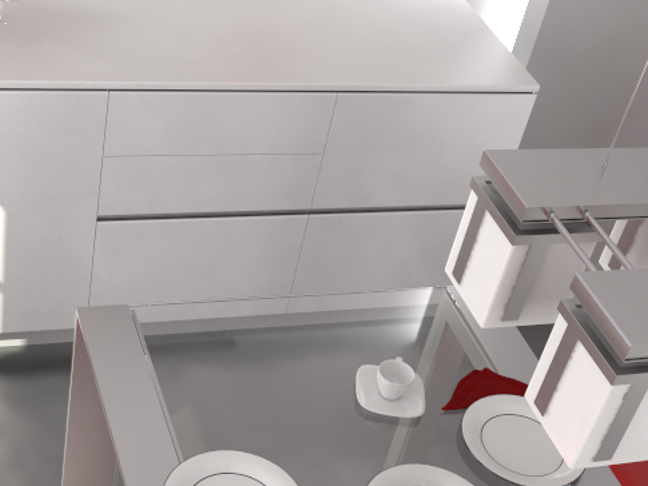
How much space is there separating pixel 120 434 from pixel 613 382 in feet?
3.18

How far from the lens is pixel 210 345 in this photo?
2001 mm

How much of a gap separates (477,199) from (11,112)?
187 centimetres

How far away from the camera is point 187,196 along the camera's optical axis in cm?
317

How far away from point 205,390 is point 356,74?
4.79 ft

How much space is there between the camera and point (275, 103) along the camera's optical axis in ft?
10.1

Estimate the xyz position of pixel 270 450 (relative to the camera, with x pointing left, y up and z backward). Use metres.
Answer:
(0.08, -0.32, -1.83)

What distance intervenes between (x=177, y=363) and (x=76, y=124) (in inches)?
45.3

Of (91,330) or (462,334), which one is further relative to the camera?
(462,334)

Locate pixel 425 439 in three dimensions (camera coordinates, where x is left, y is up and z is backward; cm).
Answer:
(-17, -32, -192)

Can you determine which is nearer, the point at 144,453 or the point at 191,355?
the point at 144,453

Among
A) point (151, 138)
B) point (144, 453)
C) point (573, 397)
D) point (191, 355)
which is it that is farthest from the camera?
point (151, 138)

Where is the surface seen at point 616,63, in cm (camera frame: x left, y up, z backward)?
(-97, 59, -401)

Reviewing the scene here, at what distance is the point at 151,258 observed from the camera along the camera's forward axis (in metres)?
3.25

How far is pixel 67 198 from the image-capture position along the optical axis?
9.99ft

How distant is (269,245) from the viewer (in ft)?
11.0

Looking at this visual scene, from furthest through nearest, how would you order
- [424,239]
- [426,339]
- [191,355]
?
1. [424,239]
2. [426,339]
3. [191,355]

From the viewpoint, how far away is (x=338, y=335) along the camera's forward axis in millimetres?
2091

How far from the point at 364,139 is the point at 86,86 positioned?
78 centimetres

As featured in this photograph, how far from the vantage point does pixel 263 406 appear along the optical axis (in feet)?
6.25

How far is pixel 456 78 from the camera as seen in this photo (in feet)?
10.7

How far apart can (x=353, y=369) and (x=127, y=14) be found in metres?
1.53

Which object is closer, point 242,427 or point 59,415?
point 242,427
